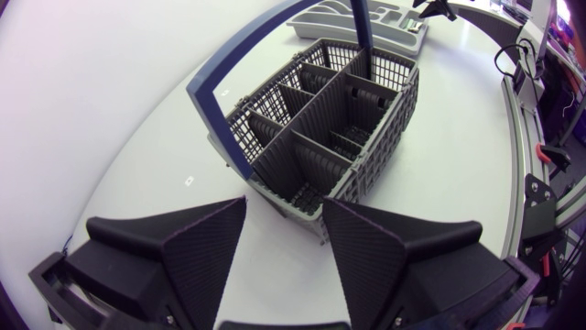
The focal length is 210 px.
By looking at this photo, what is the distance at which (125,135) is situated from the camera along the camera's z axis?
1.720ft

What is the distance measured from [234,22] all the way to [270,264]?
32.29 inches

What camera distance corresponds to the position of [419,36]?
1.190 feet

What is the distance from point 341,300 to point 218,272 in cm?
19.2

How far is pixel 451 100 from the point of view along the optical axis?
282 millimetres

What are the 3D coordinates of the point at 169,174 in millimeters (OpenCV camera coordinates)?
(-233, 51, 376)

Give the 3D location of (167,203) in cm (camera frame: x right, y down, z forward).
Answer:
(-21.9, 10.1, 33.4)

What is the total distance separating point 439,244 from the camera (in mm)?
34

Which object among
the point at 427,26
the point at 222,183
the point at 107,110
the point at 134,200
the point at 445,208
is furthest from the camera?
the point at 107,110

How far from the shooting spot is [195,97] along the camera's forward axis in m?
0.112

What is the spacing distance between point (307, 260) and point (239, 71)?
18.68 inches

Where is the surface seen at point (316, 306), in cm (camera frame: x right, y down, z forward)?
(3.7, 18.0, 18.6)

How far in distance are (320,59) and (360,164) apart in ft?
0.657

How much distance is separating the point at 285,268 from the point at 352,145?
17.0 cm

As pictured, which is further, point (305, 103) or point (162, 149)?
point (162, 149)

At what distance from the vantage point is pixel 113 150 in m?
0.497

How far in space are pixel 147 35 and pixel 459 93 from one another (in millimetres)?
819

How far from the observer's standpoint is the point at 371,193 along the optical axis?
0.808 feet

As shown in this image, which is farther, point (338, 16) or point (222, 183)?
point (338, 16)

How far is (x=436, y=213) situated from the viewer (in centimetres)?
20.1

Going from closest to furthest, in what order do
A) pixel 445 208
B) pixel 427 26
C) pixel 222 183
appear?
1. pixel 445 208
2. pixel 222 183
3. pixel 427 26

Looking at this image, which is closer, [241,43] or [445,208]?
[241,43]

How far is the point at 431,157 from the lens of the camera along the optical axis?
24.4 centimetres
